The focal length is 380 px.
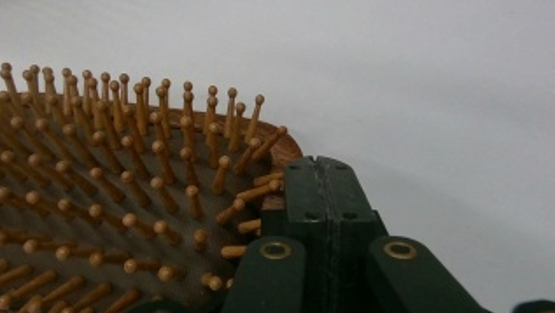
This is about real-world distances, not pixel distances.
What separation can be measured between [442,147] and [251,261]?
99 mm

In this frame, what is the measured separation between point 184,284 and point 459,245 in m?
0.09

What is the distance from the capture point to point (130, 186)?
0.313ft

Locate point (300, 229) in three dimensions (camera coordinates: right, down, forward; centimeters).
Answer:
(0.5, 1.5, 7.5)

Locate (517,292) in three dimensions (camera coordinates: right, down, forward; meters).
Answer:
(0.071, 0.041, 0.111)

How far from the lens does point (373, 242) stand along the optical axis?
0.07 meters

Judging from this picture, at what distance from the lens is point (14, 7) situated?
0.20m

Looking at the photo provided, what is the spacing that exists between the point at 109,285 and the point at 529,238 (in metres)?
0.12

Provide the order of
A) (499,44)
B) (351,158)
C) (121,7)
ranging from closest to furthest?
1. (351,158)
2. (499,44)
3. (121,7)

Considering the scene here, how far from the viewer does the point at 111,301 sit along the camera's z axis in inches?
3.55

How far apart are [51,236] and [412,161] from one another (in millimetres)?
115

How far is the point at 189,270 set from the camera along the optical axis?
90mm

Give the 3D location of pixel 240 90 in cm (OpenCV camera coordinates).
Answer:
(-1.5, -2.7, 15.8)

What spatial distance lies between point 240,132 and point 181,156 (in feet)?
0.07

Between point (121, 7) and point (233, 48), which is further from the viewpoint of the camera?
point (121, 7)

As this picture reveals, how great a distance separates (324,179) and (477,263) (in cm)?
6.3

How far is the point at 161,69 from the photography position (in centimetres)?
16.8

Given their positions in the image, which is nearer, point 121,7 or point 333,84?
point 333,84

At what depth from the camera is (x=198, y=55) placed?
6.73 inches

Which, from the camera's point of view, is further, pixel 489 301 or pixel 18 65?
pixel 18 65

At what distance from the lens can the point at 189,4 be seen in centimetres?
18.9

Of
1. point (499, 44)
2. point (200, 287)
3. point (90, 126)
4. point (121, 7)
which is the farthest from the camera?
point (121, 7)

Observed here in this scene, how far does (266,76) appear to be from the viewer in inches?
6.36
